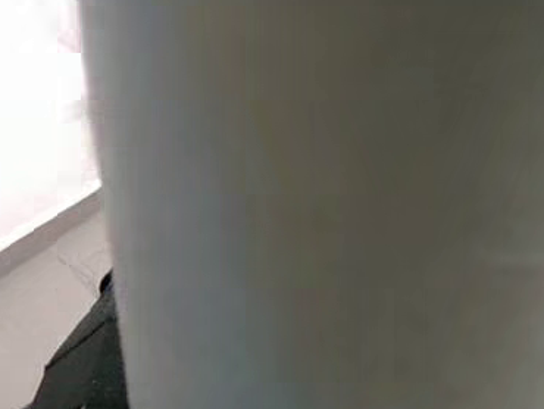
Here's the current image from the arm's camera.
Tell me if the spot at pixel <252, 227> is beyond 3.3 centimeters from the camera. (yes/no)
Yes
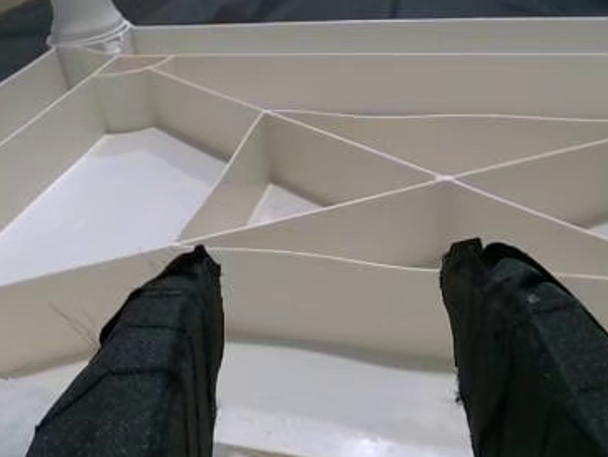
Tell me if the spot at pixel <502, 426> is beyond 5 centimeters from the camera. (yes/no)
Yes
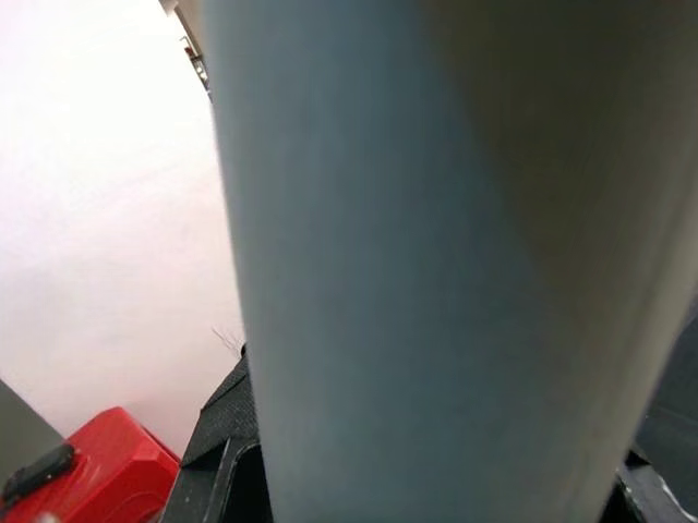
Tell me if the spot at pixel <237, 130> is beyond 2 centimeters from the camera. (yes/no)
Yes
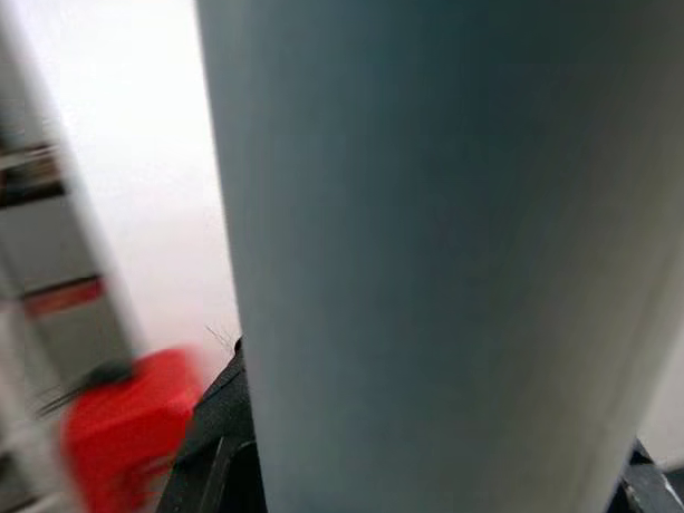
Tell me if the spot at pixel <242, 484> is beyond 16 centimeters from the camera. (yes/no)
No
